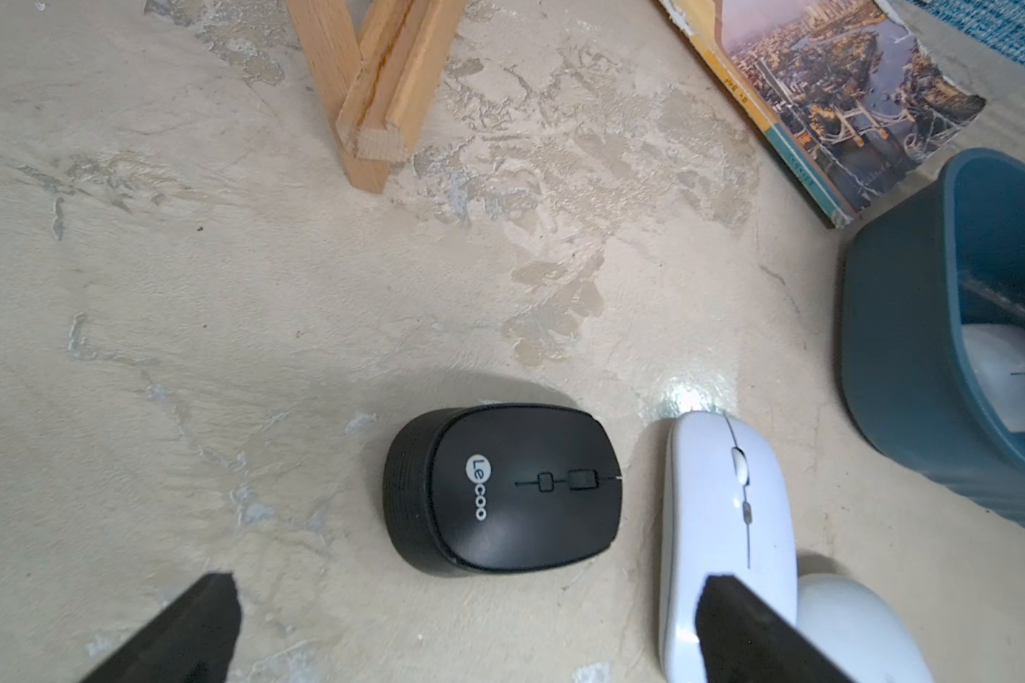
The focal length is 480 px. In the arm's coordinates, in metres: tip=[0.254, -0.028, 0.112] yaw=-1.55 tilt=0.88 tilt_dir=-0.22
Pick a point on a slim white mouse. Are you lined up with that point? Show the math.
Slim white mouse: at (729, 526)
Spot straight below the gripper: (409, 565)
Error right in the picture ≈ 0.127 m
Error up in the picture ≈ 0.011 m
Picture right, in the arm's axes = (cos(yaw), sin(yaw)) = (cos(-1.55), sin(-1.55)) = (0.021, -1.000)
Picture up, in the arm's axes = (-sin(yaw), cos(yaw)) = (1.000, 0.021)
Move = error right × picture right + error up × picture up = 0.127 × (0.021, -1.000) + 0.011 × (1.000, 0.021) = (0.014, -0.127) m
New position = tip + move = (0.254, -0.028) + (0.014, -0.127) = (0.268, -0.155) m
Length of the move = √(0.014² + (-0.127)²) = 0.128 m
Lined up (within 0.02 m)? 0.128 ≥ 0.02, so no
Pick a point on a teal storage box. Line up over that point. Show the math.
Teal storage box: at (994, 249)
Spot straight below the gripper: (409, 565)
Error right in the picture ≈ 0.329 m
Error up in the picture ≈ 0.149 m
Picture right, in the arm's axes = (cos(yaw), sin(yaw)) = (cos(-1.55), sin(-1.55)) = (0.021, -1.000)
Picture up, in the arm's axes = (-sin(yaw), cos(yaw)) = (1.000, 0.021)
Move = error right × picture right + error up × picture up = 0.329 × (0.021, -1.000) + 0.149 × (1.000, 0.021) = (0.156, -0.326) m
New position = tip + move = (0.254, -0.028) + (0.156, -0.326) = (0.410, -0.354) m
Length of the move = √(0.156² + (-0.326)²) = 0.361 m
Lined up before moving (within 0.02 m)? 0.361 ≥ 0.02, so no
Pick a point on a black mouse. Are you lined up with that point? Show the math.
Black mouse: at (503, 477)
Spot straight below the gripper: (409, 565)
Error right in the picture ≈ 0.030 m
Error up in the picture ≈ 0.026 m
Picture right, in the arm's axes = (cos(yaw), sin(yaw)) = (cos(-1.55), sin(-1.55)) = (0.021, -1.000)
Picture up, in the arm's axes = (-sin(yaw), cos(yaw)) = (1.000, 0.021)
Move = error right × picture right + error up × picture up = 0.030 × (0.021, -1.000) + 0.026 × (1.000, 0.021) = (0.027, -0.029) m
New position = tip + move = (0.254, -0.028) + (0.027, -0.029) = (0.281, -0.057) m
Length of the move = √(0.027² + (-0.029)²) = 0.040 m
Lined up (within 0.02 m)? 0.040 ≥ 0.02, so no
